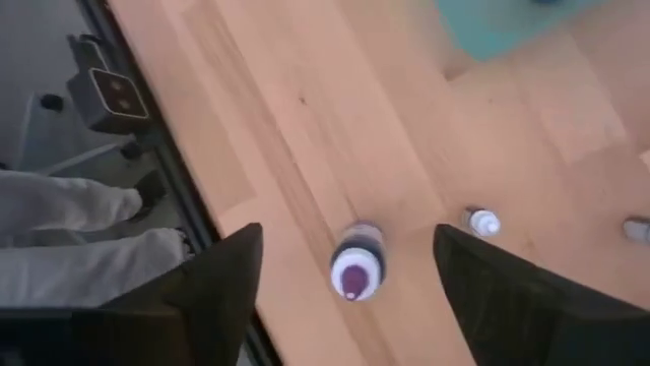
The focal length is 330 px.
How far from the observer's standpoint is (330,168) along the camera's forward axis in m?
0.285

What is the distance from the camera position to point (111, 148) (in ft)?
3.925

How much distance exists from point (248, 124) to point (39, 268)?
25.01 inches

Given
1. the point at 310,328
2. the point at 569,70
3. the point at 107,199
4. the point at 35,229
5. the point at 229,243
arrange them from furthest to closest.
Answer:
the point at 107,199
the point at 35,229
the point at 310,328
the point at 569,70
the point at 229,243

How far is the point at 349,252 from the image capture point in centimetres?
19.4

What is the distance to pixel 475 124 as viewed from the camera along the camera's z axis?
261mm

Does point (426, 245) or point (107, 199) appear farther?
point (107, 199)

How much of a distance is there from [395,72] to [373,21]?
46mm

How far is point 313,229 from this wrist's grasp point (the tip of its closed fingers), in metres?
0.184

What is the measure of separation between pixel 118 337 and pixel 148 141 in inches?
12.16

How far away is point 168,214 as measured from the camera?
1.162m

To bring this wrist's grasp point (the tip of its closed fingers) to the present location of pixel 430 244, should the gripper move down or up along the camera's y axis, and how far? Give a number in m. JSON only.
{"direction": "down", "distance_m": 0.032}

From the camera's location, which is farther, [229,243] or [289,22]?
[289,22]

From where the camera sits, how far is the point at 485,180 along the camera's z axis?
26.2 cm

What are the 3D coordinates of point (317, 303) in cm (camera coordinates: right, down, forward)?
(-0.6, 10.7, 29.4)

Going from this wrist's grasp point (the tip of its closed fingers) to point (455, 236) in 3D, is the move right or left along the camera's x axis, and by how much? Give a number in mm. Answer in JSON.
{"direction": "right", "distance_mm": 27}

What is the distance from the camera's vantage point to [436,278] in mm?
274

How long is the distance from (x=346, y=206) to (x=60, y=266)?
27.60 inches

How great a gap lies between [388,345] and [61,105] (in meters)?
1.524

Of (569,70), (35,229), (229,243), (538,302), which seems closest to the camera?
(538,302)

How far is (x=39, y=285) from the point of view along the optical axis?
0.620 metres

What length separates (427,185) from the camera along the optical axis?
0.888 ft

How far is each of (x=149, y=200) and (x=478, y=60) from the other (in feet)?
3.795

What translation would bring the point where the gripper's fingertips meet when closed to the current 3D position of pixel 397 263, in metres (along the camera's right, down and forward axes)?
(0.051, 0.049, 0.170)

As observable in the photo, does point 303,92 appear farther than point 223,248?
Yes

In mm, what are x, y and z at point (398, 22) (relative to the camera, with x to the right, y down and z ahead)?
(61, -131, 268)

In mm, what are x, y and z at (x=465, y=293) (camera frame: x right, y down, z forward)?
(38, 29, 88)
